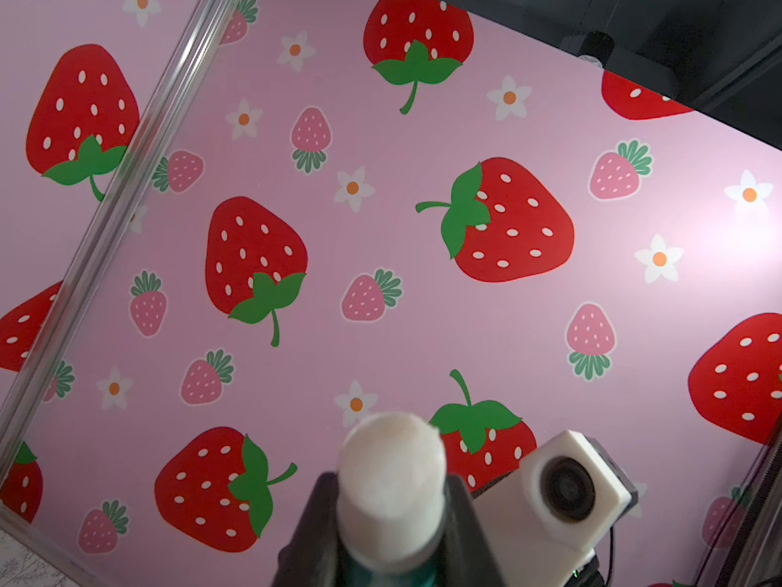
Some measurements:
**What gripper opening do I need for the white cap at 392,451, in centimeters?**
1.6 centimeters.

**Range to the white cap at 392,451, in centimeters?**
7.0 centimeters.

